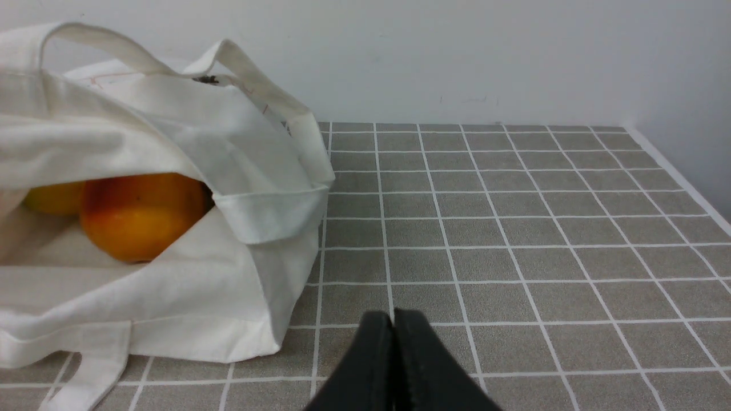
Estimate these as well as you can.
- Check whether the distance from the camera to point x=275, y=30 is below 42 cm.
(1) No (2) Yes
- 1
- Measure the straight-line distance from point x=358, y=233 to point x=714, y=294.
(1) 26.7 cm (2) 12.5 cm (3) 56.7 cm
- 1
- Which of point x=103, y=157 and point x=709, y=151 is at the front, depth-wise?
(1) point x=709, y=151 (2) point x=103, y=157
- 2
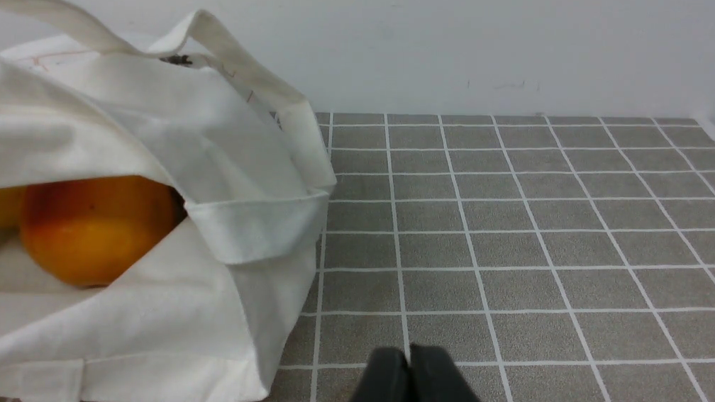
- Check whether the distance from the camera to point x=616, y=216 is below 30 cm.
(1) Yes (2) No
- 2
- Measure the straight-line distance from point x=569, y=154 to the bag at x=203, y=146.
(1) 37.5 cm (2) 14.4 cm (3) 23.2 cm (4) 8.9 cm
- 1
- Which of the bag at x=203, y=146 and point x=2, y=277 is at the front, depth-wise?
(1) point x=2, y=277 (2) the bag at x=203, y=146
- 2
